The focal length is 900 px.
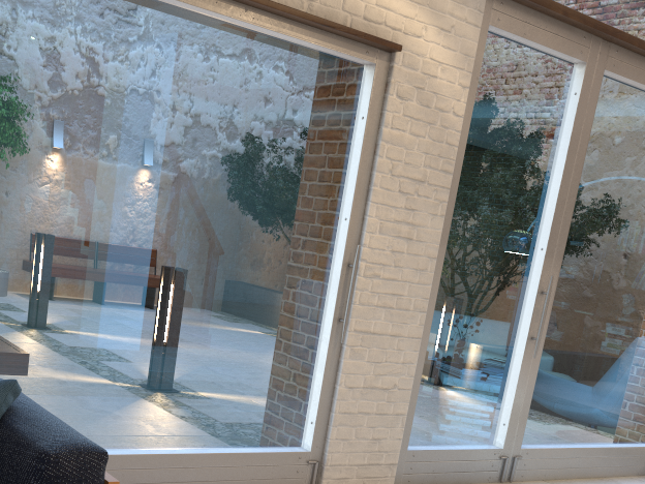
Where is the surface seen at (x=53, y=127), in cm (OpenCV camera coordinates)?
(-110, -46, 383)

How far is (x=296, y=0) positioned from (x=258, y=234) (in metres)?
1.04

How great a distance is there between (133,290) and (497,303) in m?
2.41

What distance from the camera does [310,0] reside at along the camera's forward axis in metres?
4.41

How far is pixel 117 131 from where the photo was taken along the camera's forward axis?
13.1 feet

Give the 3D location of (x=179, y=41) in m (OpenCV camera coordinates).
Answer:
(-0.62, -0.84, 4.14)

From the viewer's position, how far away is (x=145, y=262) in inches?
162

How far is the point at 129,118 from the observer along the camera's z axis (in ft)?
13.2

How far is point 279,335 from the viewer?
4.60 m

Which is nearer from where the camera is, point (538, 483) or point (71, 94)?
point (71, 94)

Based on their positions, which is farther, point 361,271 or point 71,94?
point 361,271

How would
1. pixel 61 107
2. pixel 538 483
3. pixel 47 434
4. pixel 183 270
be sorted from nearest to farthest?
pixel 47 434, pixel 61 107, pixel 183 270, pixel 538 483

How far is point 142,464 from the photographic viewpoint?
4123 mm

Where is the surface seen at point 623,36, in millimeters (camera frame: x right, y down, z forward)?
(1741, -1150, 5680)

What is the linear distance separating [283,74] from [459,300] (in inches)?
67.6

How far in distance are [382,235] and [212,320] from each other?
1.04 meters

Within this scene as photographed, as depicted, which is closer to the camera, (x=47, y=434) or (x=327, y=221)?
(x=47, y=434)

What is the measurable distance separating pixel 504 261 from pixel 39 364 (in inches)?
114

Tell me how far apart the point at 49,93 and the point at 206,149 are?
75cm

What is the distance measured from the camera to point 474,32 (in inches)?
198

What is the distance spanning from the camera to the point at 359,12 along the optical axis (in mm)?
4581

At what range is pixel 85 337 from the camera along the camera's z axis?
3.97m

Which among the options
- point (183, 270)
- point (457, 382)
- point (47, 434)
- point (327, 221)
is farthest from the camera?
point (457, 382)
